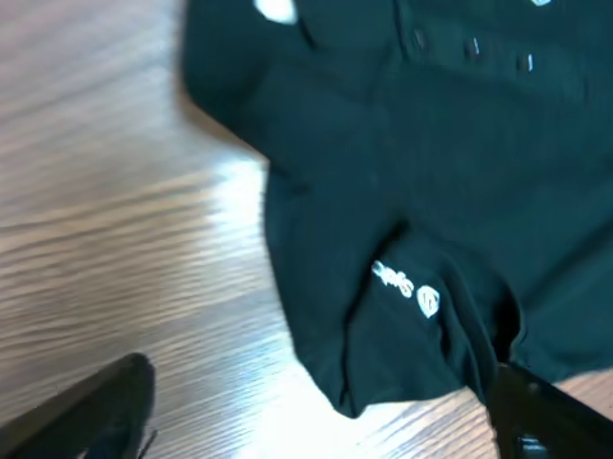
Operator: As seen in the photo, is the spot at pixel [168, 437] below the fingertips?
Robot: Yes.
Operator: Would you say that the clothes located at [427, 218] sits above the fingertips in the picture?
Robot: Yes.
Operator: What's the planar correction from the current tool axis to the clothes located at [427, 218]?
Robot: It's 6.5 cm to the right and 3.6 cm down in the gripper's frame.
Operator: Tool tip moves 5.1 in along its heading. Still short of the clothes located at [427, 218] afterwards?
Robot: yes
